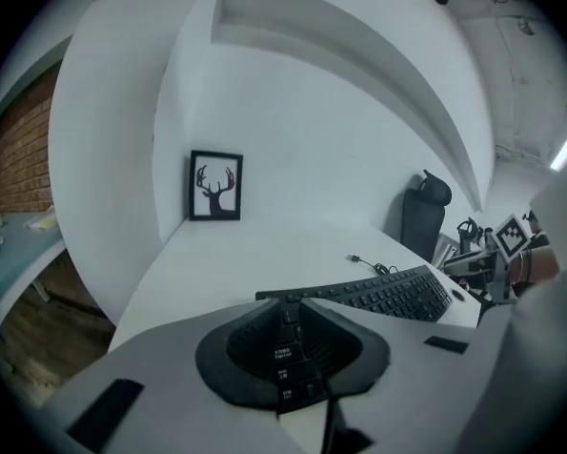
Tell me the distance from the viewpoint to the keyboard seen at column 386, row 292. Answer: roughly 20.0 cm
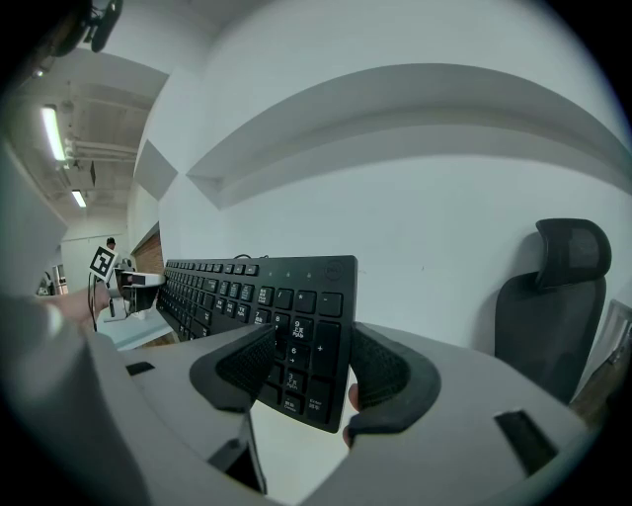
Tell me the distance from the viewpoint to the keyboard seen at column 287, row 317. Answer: roughly 10.3 cm
